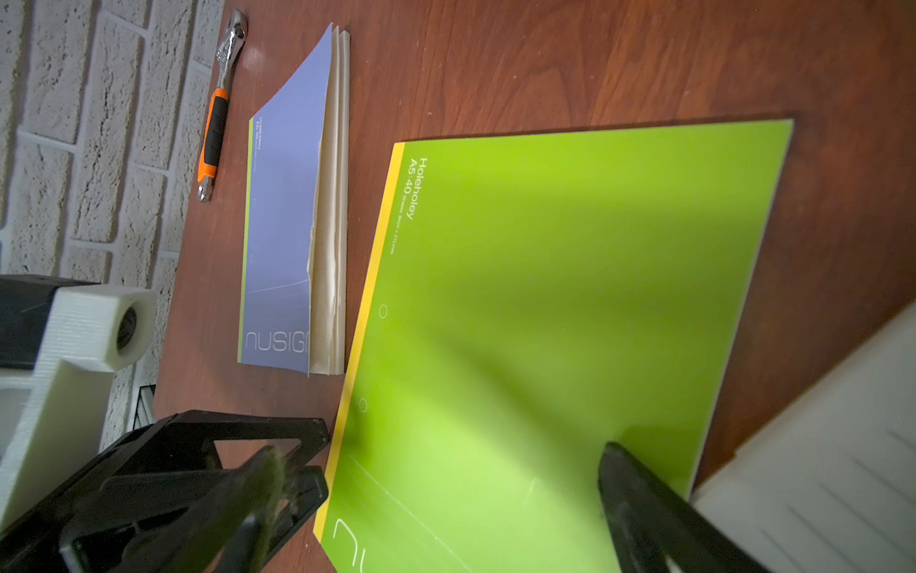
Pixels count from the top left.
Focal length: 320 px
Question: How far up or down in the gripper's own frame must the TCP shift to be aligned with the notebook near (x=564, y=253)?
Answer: 4.5 cm up.

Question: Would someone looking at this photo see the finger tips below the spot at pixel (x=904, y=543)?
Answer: No.

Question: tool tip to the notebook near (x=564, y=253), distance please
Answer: 7.5 cm.

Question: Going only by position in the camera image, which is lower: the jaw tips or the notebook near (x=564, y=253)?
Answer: The jaw tips.

